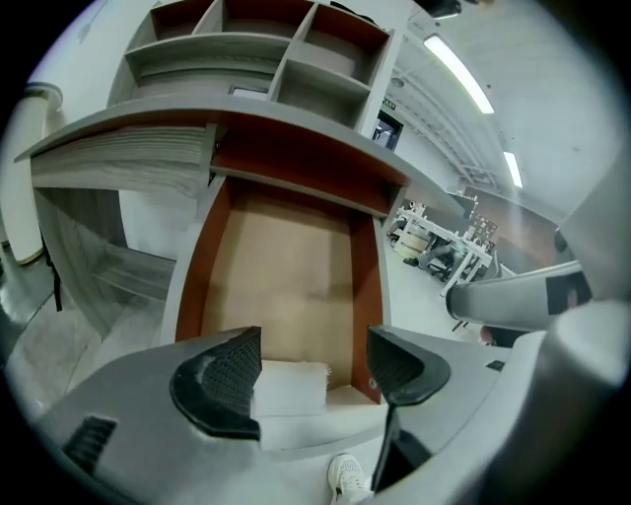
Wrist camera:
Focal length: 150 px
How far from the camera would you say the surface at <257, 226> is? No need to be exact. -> 17 cm
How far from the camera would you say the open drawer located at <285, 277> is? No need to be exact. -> 16 cm
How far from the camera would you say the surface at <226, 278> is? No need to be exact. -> 14 cm
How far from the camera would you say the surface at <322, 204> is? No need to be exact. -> 20 cm
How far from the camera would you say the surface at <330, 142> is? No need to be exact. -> 10 cm
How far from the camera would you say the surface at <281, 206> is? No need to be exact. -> 19 cm
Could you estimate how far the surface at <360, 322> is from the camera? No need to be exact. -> 16 cm
